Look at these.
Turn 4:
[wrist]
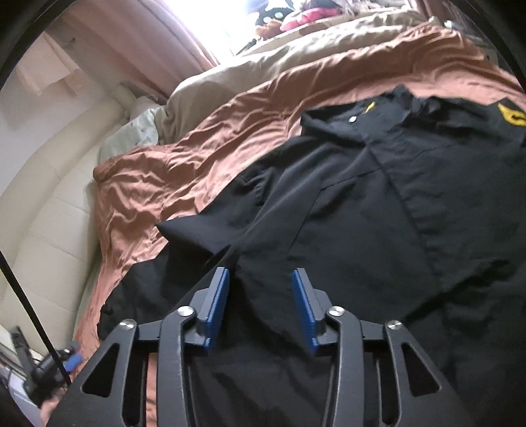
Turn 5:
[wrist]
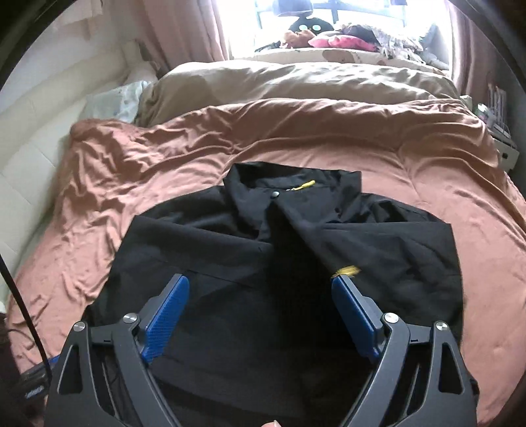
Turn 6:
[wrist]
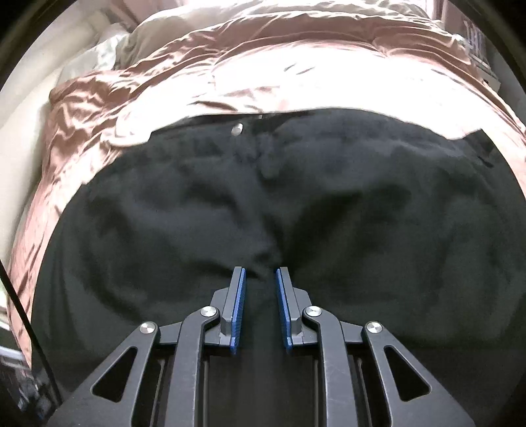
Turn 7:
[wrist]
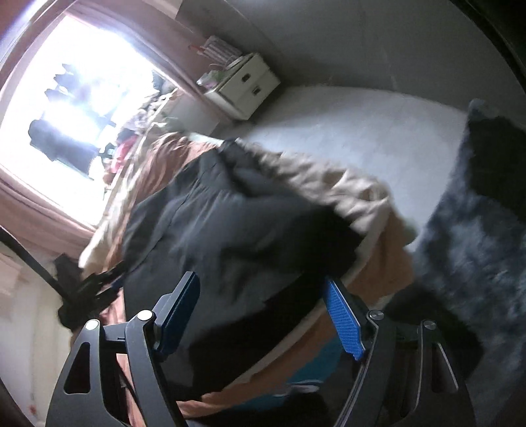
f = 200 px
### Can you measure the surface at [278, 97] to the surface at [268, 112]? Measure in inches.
Best guess: 11.5 inches.

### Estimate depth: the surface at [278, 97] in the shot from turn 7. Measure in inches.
Somewhere near 62.4 inches.

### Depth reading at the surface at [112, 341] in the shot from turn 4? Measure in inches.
Roughly 2.1 inches.

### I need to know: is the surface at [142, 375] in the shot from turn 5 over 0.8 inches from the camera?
Yes.

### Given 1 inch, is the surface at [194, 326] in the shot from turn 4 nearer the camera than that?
No.

